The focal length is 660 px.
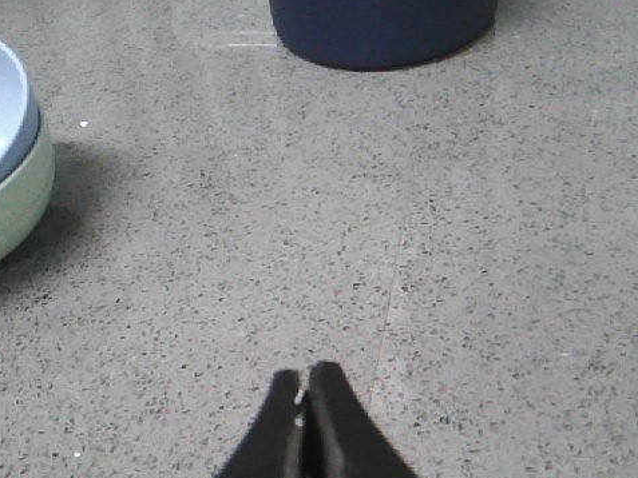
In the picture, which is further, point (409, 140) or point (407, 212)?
point (409, 140)

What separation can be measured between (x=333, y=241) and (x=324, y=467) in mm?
240

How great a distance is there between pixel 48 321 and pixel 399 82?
0.813 feet

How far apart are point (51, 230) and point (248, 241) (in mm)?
110

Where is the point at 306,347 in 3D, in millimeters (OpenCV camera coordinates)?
(-5, 46, 277)

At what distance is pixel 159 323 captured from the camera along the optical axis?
0.970 ft

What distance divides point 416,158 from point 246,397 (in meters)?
0.165

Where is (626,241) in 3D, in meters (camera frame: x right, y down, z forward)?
(0.138, 0.001, 0.301)

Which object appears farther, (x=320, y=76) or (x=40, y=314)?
(x=320, y=76)

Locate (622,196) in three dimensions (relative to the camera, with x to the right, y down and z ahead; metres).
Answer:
(0.145, -0.020, 0.321)

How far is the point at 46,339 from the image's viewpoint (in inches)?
11.65

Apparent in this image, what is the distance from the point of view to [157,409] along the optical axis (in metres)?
0.264

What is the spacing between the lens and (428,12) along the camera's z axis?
40.0 centimetres

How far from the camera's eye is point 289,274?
1.010ft

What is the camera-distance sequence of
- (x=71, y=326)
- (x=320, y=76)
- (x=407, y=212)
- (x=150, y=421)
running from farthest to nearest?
(x=320, y=76), (x=407, y=212), (x=71, y=326), (x=150, y=421)

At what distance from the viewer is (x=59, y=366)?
285 millimetres

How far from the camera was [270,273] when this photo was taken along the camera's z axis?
1.017ft

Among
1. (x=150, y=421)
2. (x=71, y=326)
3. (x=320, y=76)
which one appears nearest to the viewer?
(x=150, y=421)

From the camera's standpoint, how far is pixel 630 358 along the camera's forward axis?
0.258m

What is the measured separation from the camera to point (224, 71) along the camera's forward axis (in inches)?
17.65

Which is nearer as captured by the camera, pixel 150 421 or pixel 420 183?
pixel 150 421

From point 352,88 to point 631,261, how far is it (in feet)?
0.649

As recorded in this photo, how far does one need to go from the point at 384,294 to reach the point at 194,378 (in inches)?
3.53
